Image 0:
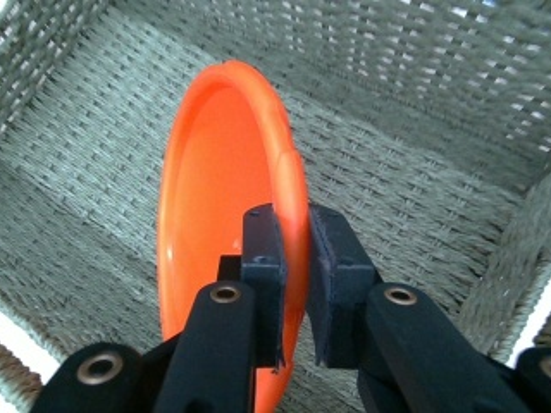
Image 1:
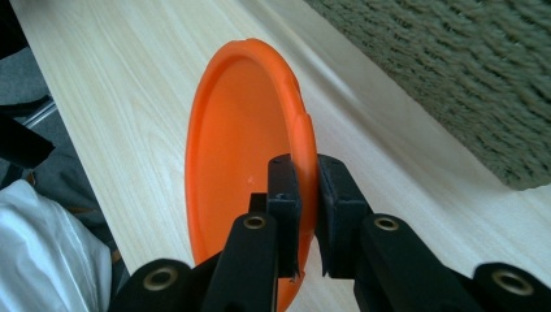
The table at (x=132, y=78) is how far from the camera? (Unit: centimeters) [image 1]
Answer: Close to 27.2 cm.
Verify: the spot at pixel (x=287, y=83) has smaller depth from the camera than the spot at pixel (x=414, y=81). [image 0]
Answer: No.
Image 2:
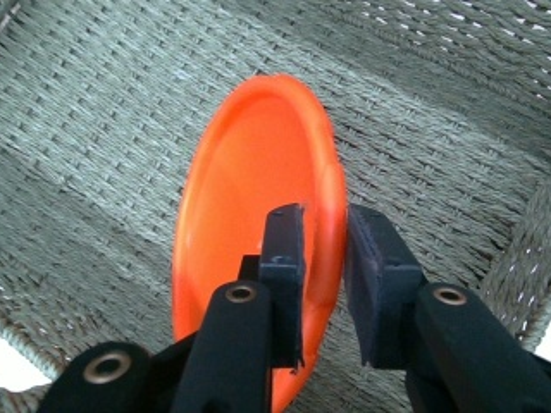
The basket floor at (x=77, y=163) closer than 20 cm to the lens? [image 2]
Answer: No.
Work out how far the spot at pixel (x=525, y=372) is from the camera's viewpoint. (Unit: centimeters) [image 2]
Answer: Looks like 5.0 cm.
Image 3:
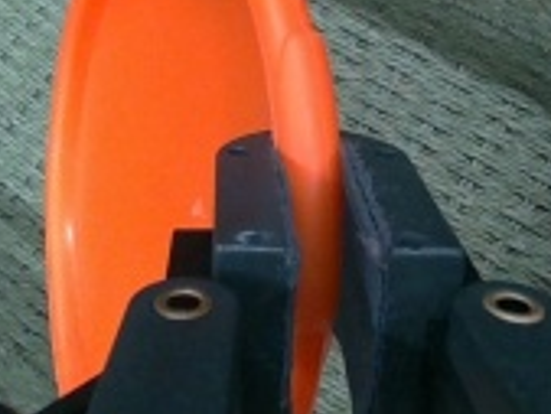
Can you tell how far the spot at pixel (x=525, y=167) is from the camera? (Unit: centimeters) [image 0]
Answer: It's 25.2 cm away.
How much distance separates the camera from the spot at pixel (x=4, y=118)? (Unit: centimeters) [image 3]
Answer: It's 34.7 cm away.
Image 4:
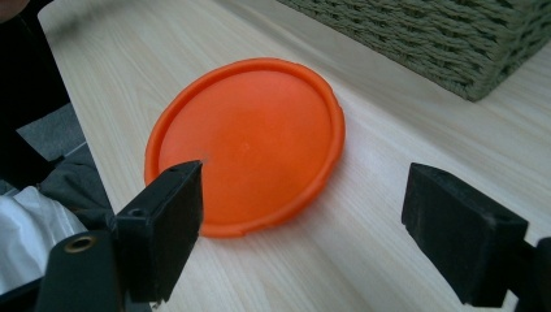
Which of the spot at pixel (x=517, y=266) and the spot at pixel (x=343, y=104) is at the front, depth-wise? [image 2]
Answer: The spot at pixel (x=517, y=266) sits closer.
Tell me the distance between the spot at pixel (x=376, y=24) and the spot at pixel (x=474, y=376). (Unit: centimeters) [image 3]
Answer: Roughly 29.5 cm in a straight line.
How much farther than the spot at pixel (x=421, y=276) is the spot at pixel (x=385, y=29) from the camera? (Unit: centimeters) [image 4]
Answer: Something like 6.2 cm.
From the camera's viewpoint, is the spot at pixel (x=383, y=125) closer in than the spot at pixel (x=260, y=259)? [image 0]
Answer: No.
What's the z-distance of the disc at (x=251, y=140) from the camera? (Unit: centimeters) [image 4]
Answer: Somewhere near 21.5 cm.
